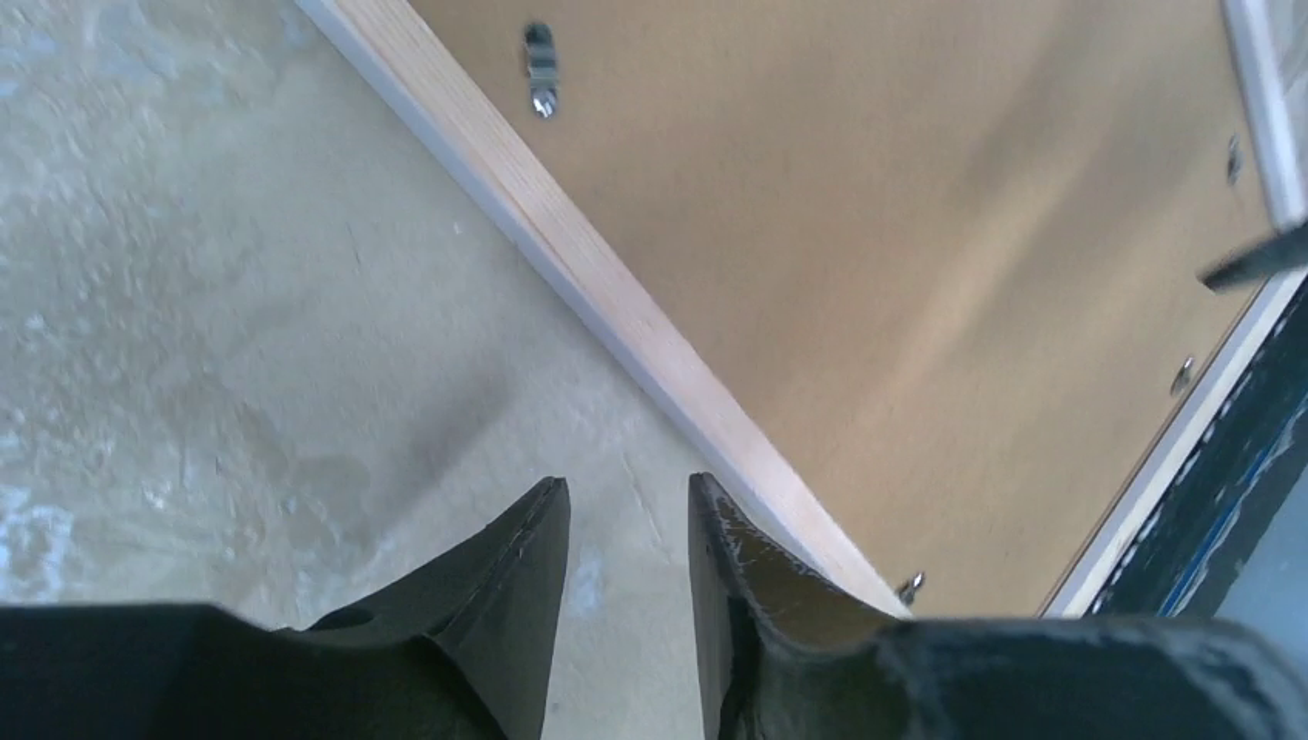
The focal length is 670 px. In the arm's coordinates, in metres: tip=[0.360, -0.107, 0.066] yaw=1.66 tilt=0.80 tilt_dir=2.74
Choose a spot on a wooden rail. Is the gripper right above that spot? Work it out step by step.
Wooden rail: pixel (617, 309)
Going straight down, the gripper lands at: (555, 436)
Offset right in the picture ≈ 0.014 m
Offset up in the picture ≈ 0.038 m
Picture right, in the arm's axes = (cos(yaw), sin(yaw)) = (cos(1.66), sin(1.66)) = (-0.089, 0.996)
Picture up, in the arm's axes = (-sin(yaw), cos(yaw)) = (-0.996, -0.089)
Move = offset right × picture right + offset up × picture up = 0.014 × (-0.089, 0.996) + 0.038 × (-0.996, -0.089) = (-0.039, 0.011) m
Goal = tip + move = (0.360, -0.107) + (-0.039, 0.011) = (0.321, -0.096) m
Distance to move = √((-0.039)² + 0.011²) = 0.041 m
Lined up (within 0.02 m)? 0.041 ≥ 0.02, so no
